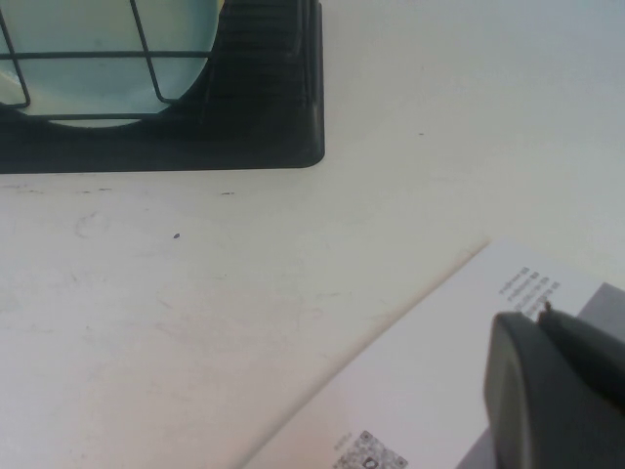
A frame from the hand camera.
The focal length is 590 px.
- Does this frame include the white printed sheet?
- yes
